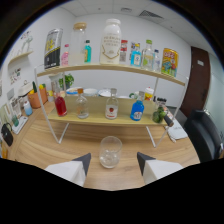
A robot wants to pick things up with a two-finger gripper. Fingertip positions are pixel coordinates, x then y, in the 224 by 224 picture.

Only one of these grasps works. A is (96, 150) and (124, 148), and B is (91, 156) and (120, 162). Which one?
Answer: A

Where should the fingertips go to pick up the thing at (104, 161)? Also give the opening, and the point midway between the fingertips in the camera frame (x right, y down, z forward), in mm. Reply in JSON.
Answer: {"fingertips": [[97, 147], [124, 150]], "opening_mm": 83, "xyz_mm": [-4, 112, 249]}

